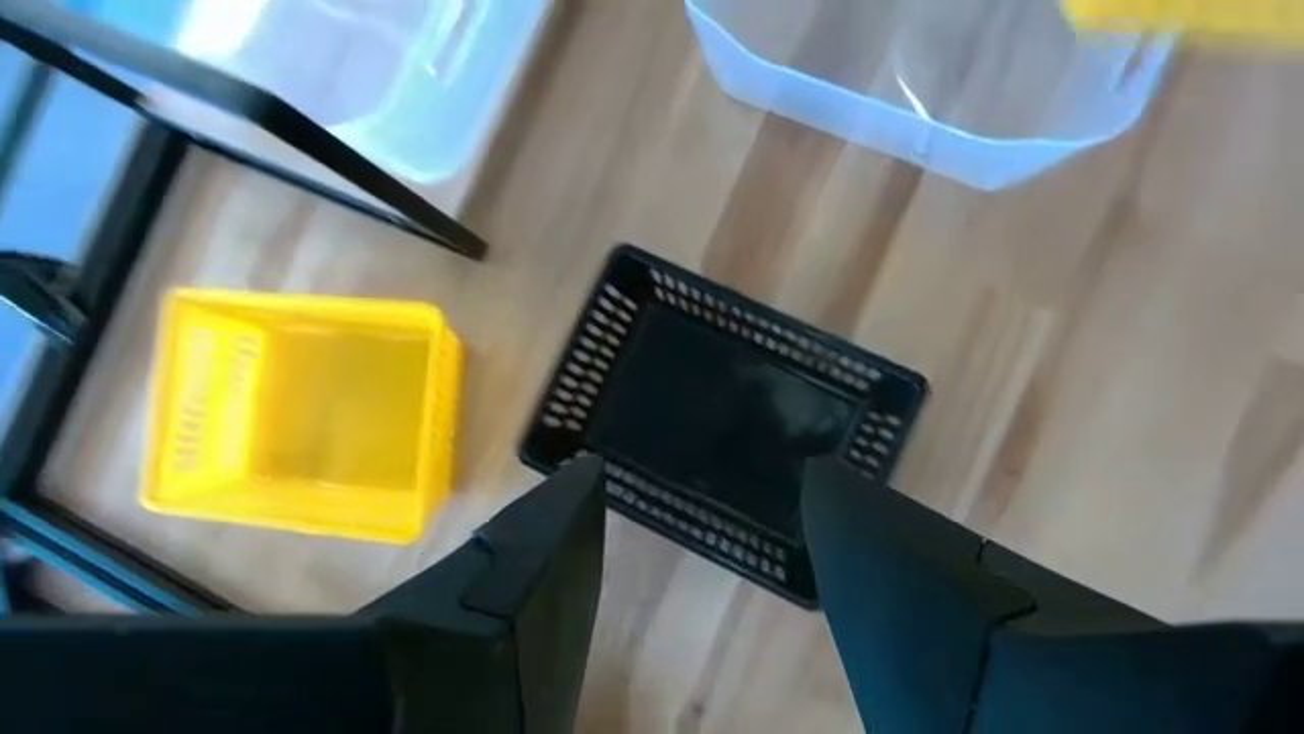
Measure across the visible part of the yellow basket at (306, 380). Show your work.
Actual size ≈ 15.6 cm
Edge pixels: (154, 393), (456, 428)
Size in the image = sqrt((456 - 154)^2 + (428 - 393)^2) = 304 px
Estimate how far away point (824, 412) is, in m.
0.347
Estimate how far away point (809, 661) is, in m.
0.349
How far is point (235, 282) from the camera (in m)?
0.403
